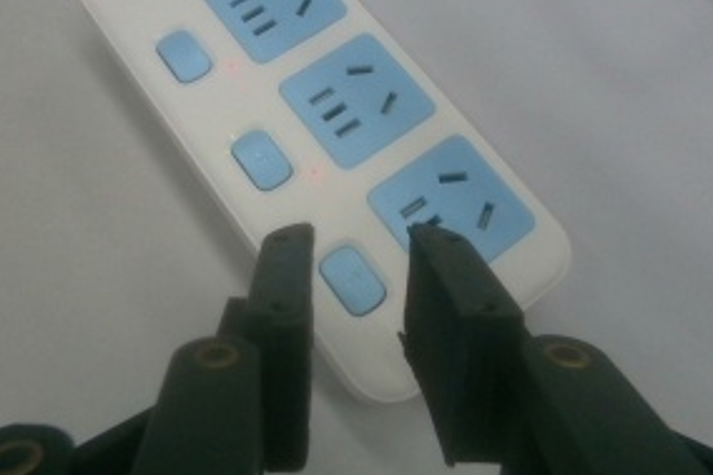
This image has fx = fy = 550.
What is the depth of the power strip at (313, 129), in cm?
16.3
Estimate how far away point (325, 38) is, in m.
0.165
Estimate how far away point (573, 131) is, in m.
0.189
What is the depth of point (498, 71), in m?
0.197
